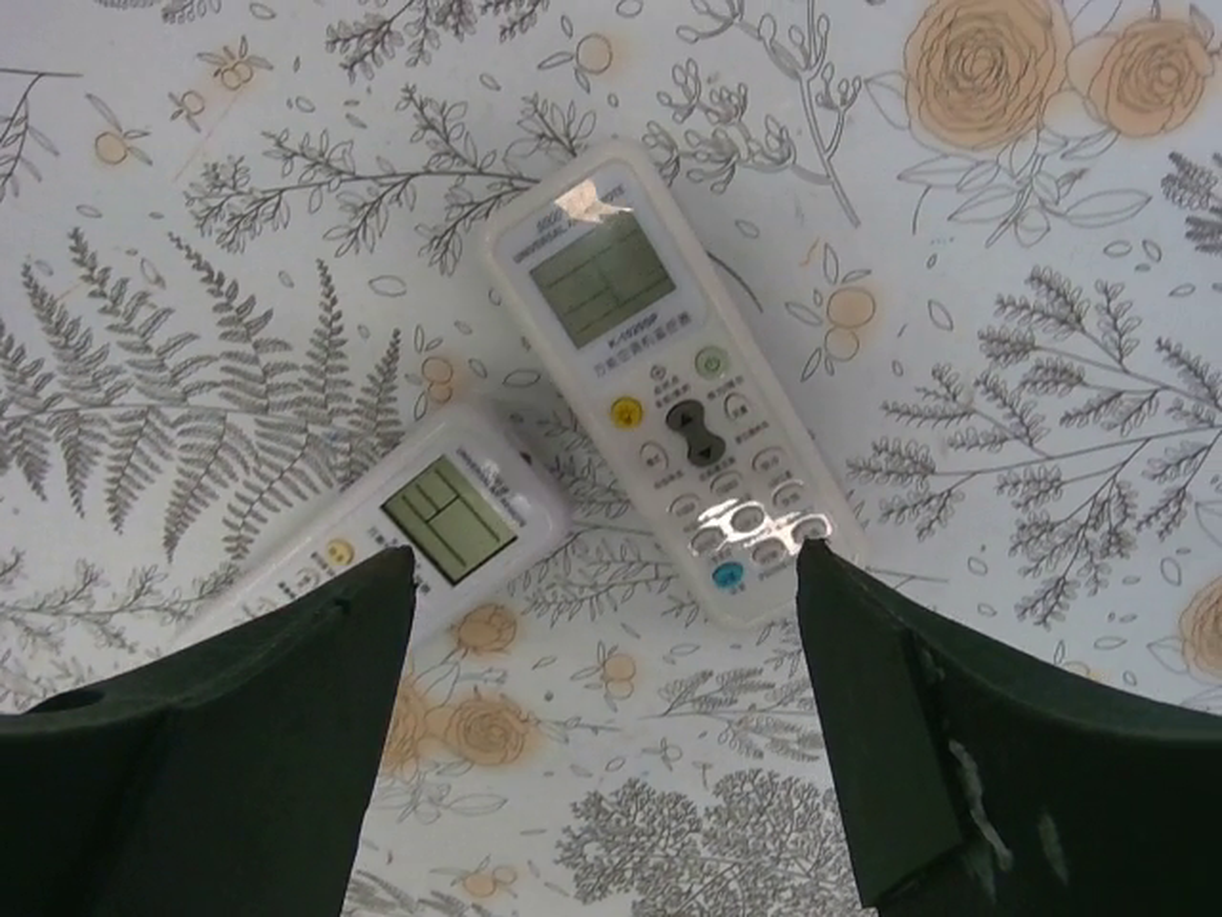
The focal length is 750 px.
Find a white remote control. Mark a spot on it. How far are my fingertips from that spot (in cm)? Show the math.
Where the fingertips would meet: pixel (604, 563), depth ≈ 14.9 cm
White remote control: pixel (617, 297), depth ≈ 18.6 cm
Ahead = object depth − fingertip depth = 18.6 − 14.9 = 3.7 cm
Right of the fingertips ≈ 0.3 cm
Down from the fingertips ≈ -6.1 cm
Straight-line distance = √(ahead² + right² + down²) = √(3.7² + 0.3² + (-6.1)²) = 7.1 cm
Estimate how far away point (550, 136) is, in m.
0.195
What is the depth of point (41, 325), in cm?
21.9
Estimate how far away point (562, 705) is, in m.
0.247
